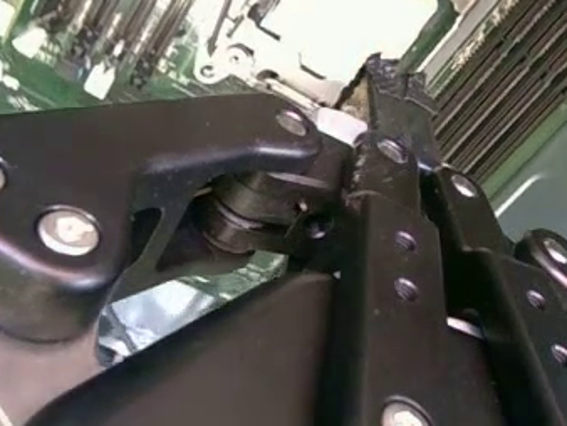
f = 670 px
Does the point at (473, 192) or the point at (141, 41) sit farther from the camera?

point at (141, 41)

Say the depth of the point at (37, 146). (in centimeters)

8.0

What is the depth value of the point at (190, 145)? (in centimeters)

9.5

